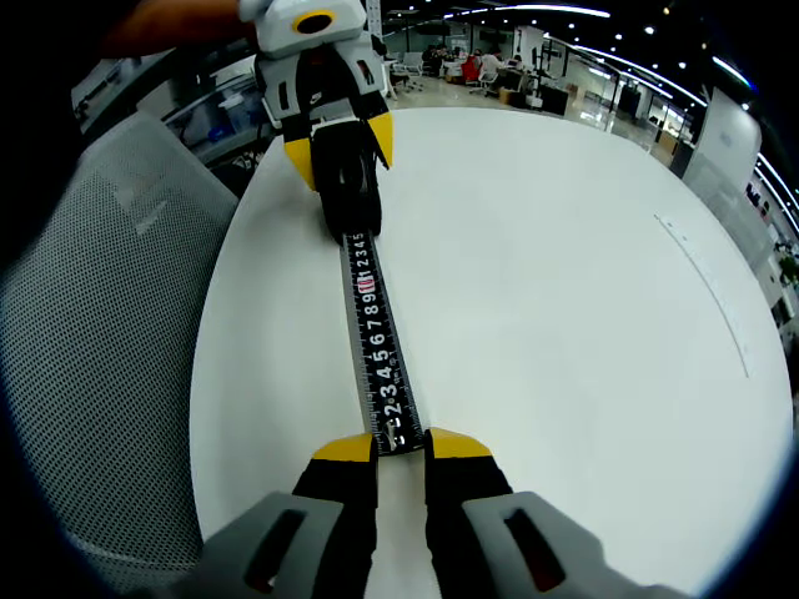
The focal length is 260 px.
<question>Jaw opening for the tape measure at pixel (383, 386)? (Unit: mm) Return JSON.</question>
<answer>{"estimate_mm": 25}</answer>
